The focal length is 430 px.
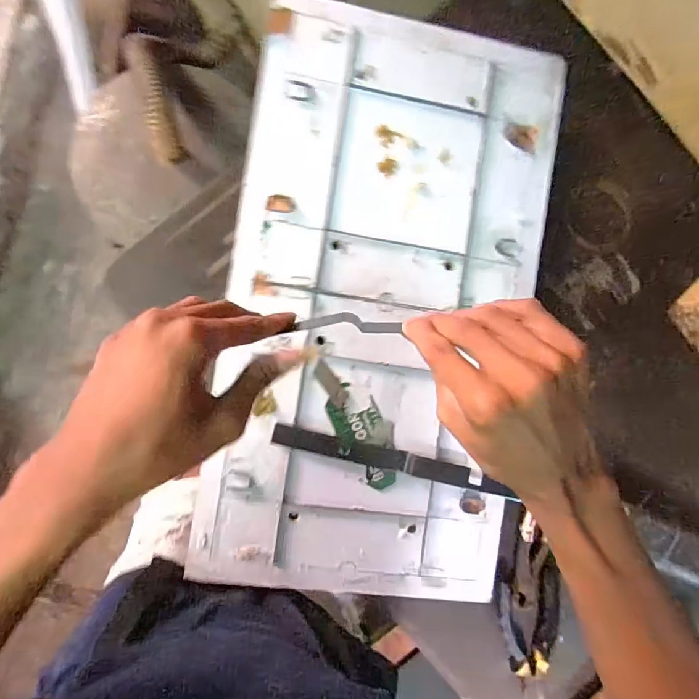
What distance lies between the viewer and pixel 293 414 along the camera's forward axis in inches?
17.87

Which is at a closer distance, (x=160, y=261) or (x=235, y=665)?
(x=235, y=665)

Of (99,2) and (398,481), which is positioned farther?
(99,2)

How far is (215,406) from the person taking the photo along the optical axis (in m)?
0.232

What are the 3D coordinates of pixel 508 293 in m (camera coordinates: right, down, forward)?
(0.181, -0.065, 0.489)

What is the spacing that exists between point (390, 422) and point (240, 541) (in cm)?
20.1

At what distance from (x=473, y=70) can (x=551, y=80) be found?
0.090 metres

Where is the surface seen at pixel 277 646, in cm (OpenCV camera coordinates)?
(-6.1, 25.0, 36.5)

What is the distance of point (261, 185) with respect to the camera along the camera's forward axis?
449 mm

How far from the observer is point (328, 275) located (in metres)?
0.464

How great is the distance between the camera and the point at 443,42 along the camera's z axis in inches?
18.85

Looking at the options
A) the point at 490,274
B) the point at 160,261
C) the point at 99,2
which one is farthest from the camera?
the point at 99,2

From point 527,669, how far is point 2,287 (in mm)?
1432

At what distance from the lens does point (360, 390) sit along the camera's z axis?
46.5 centimetres

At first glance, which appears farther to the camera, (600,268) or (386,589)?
(600,268)

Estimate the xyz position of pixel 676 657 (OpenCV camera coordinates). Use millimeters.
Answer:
(186, 175, 247)

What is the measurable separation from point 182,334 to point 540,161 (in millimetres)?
462

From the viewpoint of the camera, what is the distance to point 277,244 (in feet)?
1.484

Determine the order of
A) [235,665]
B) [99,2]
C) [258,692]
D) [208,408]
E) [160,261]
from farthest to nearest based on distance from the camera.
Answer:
[99,2]
[160,261]
[235,665]
[258,692]
[208,408]

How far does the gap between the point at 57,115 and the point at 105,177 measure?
0.572 m

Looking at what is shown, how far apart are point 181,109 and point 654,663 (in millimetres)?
970

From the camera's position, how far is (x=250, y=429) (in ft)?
1.476

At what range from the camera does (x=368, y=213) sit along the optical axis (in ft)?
1.536
